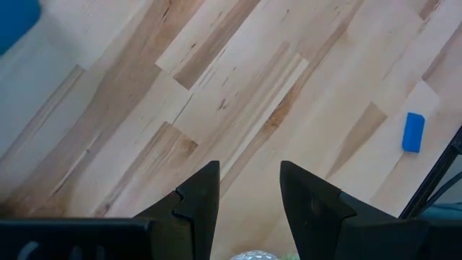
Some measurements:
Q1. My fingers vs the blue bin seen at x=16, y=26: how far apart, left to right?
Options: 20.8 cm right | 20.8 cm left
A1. 20.8 cm left

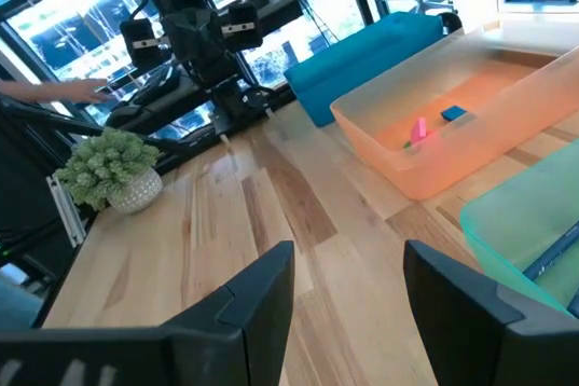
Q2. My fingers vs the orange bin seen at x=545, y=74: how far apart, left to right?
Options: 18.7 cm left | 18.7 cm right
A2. 18.7 cm right

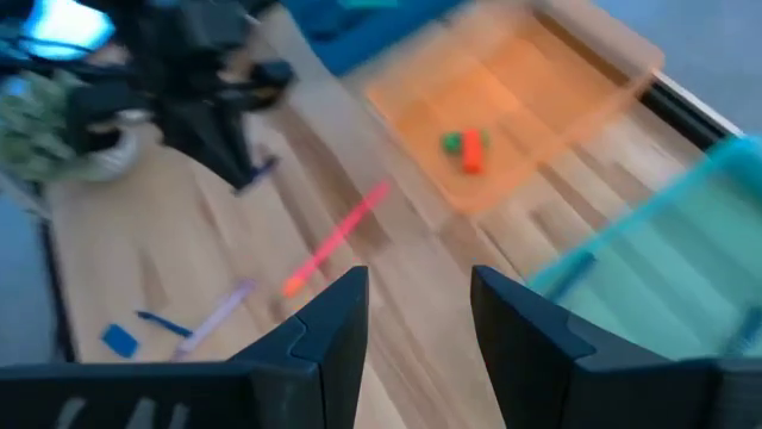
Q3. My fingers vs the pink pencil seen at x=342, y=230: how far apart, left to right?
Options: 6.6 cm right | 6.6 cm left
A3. 6.6 cm left

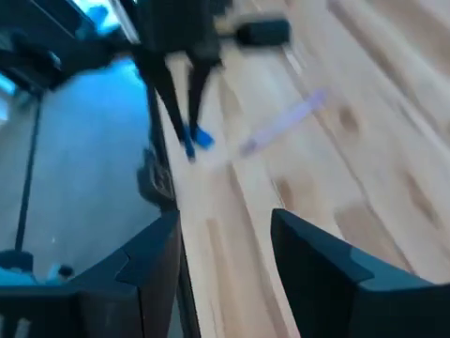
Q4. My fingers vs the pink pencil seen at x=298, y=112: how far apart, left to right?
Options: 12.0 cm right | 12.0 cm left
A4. 12.0 cm right

